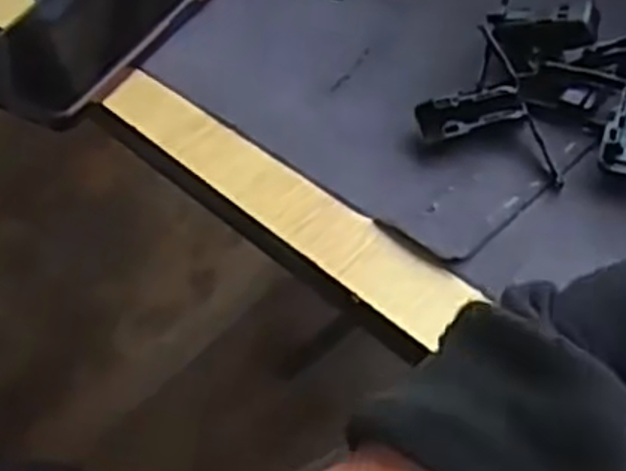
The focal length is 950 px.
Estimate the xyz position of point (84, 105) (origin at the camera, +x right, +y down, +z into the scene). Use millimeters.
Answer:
(-109, -62, 456)

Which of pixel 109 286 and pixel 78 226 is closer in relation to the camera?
pixel 78 226

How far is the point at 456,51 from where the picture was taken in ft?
1.490

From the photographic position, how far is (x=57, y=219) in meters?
0.711

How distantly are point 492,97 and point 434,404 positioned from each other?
0.748 ft

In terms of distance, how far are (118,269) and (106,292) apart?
0.025m

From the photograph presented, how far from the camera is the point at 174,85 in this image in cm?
45.7

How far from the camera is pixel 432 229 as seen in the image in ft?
1.263

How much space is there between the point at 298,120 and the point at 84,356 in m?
0.480

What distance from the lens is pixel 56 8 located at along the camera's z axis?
0.726 m

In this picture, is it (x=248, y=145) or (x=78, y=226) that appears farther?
(x=78, y=226)

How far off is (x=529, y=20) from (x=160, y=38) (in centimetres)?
18.3

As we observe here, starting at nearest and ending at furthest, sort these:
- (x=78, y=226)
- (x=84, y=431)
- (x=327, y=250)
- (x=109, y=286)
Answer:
(x=327, y=250) < (x=78, y=226) < (x=109, y=286) < (x=84, y=431)

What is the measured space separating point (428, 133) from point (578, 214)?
73 mm

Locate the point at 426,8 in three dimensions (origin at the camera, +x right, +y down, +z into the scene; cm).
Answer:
(5.8, -11.6, 47.9)

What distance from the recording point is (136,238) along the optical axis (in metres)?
0.787

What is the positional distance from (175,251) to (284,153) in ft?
1.421

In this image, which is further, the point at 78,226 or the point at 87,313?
the point at 87,313

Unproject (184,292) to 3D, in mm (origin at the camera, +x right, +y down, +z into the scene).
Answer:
(-118, 52, 885)

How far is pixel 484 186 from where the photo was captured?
39.9 centimetres

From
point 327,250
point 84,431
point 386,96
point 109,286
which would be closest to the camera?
point 327,250

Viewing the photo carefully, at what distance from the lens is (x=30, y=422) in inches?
33.73

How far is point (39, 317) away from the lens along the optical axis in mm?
772
